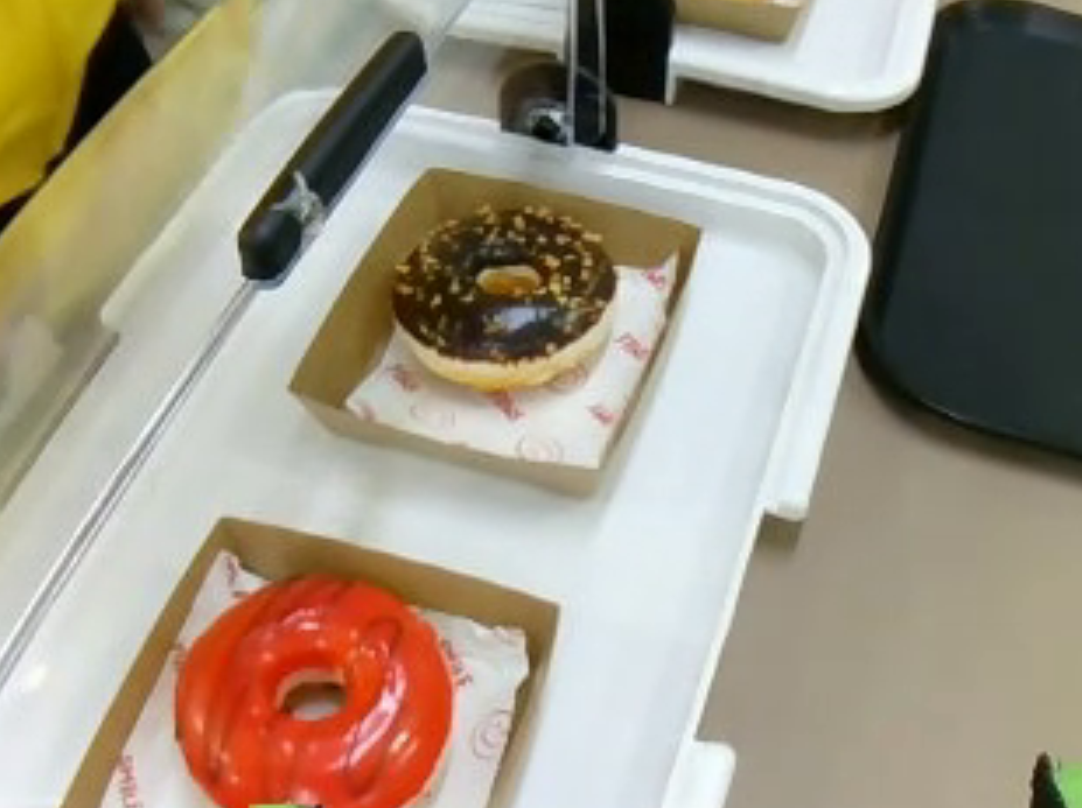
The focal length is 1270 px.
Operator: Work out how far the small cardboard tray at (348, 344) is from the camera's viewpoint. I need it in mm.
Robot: About 506 millimetres.
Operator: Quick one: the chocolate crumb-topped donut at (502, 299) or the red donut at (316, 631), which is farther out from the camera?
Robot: The chocolate crumb-topped donut, by depth.
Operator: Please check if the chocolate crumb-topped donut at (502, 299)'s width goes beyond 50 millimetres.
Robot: yes
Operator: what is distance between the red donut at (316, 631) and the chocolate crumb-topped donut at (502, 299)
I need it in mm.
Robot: About 171 millimetres, straight-line.
